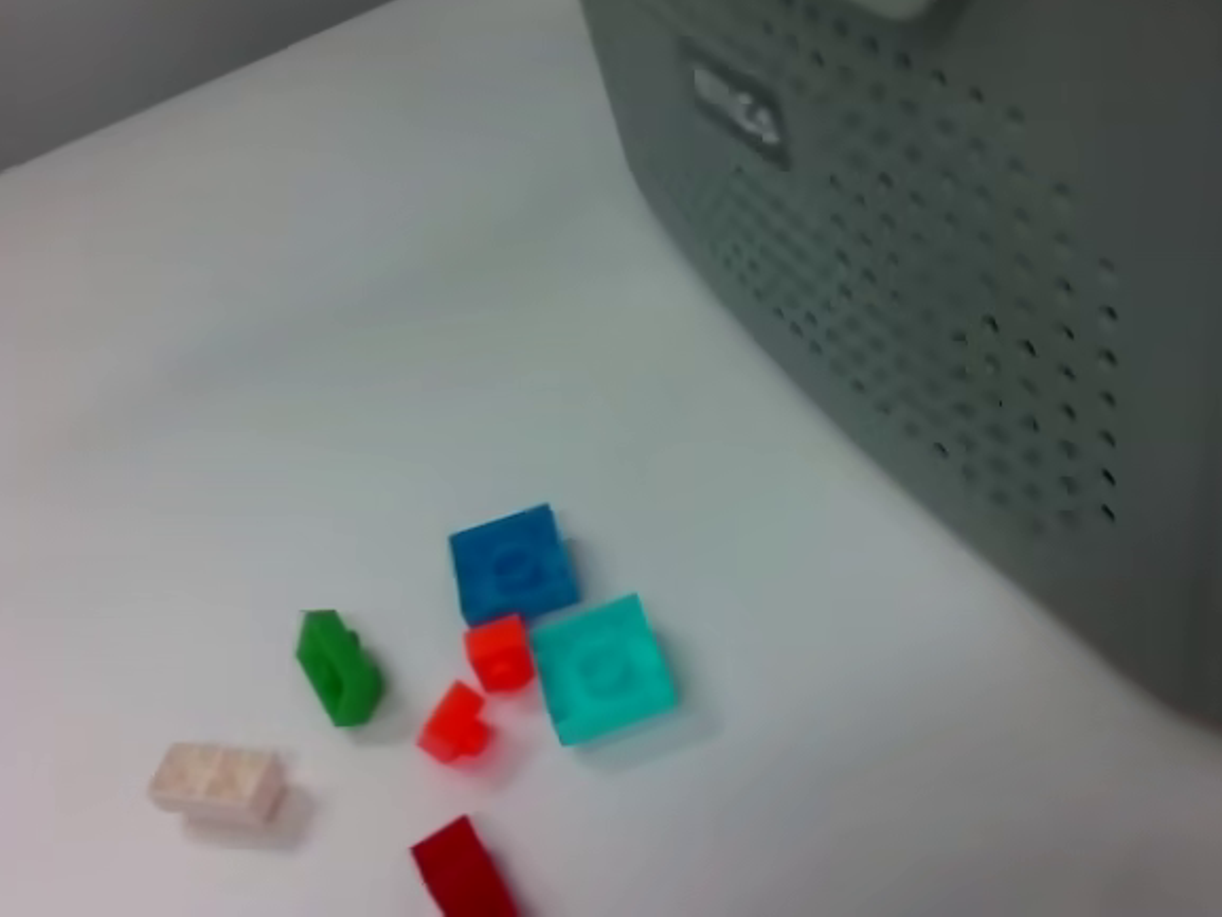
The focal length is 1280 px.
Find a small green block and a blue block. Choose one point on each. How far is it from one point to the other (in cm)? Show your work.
Small green block: at (331, 653), depth ≈ 34.2 cm
Blue block: at (513, 568), depth ≈ 35.7 cm
Offset in the image plane ≈ 5.2 cm
Depth offset = 35.7 − 34.2 = 1.5 cm
Distance = √(offset in the image plane² + depth offset²) = √(5.2² + 1.5²) = 5.4 cm
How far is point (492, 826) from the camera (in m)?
0.311
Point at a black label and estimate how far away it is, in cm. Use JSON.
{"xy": [740, 102], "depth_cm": 31.8}
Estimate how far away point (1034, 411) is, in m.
0.262
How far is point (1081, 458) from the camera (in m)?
0.255
